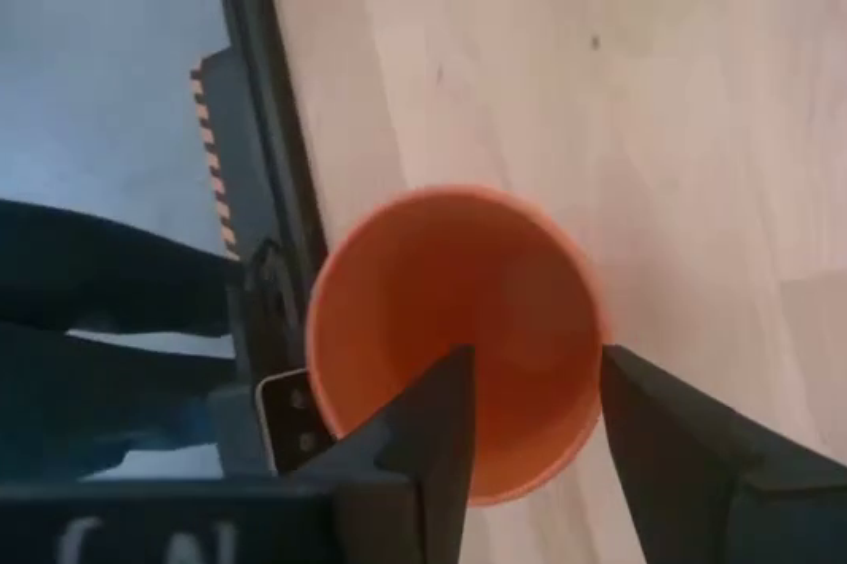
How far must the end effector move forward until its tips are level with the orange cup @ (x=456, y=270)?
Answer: Approximately 5.0 centimetres.
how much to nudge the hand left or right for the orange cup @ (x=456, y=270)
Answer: Looks like 2.3 centimetres to the left.
